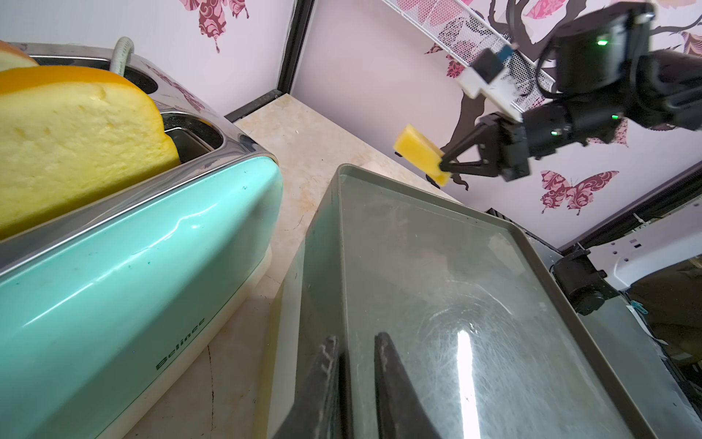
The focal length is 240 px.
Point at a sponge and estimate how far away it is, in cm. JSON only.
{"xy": [415, 148], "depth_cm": 35.3}
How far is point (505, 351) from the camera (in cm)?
15.0
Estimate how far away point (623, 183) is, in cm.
66.2
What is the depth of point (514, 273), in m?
0.207
